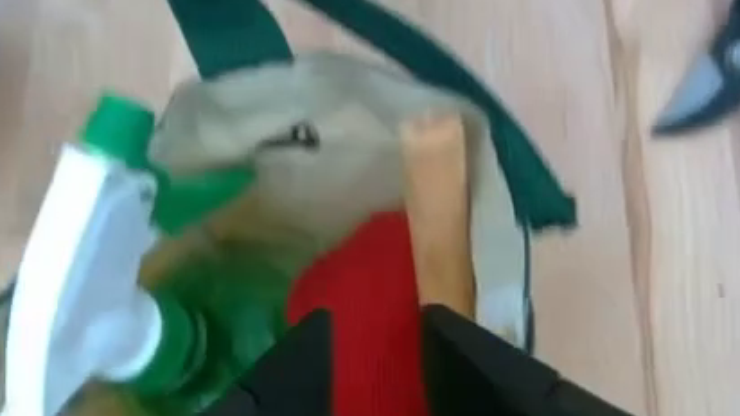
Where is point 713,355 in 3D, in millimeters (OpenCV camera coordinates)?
(141, 62, 251)

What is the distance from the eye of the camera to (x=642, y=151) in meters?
0.280

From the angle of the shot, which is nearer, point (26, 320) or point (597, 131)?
point (26, 320)

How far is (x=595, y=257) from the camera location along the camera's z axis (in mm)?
268

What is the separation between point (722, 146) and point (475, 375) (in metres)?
0.251

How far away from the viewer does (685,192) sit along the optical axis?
27.3cm

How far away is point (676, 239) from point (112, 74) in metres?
0.303

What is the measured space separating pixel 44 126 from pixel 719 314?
1.160 ft

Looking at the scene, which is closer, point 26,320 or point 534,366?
point 534,366

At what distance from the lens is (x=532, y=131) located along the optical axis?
289mm

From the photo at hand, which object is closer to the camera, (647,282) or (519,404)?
(519,404)

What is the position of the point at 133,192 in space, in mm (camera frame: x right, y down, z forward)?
(-58, -4, 138)

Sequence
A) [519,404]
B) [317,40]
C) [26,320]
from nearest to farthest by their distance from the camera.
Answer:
[519,404] → [26,320] → [317,40]

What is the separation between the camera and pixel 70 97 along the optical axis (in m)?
0.325

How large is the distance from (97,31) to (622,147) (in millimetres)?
295

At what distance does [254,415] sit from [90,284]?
0.088 meters

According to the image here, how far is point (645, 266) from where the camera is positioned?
0.868 feet

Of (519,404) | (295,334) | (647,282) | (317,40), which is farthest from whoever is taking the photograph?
(317,40)

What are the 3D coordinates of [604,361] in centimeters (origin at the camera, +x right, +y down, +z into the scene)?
(9.9, 6.5, 25.4)

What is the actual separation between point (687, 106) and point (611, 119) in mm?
32

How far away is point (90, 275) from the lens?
132mm

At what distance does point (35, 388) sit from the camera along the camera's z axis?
0.404 ft

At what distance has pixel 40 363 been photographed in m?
0.124
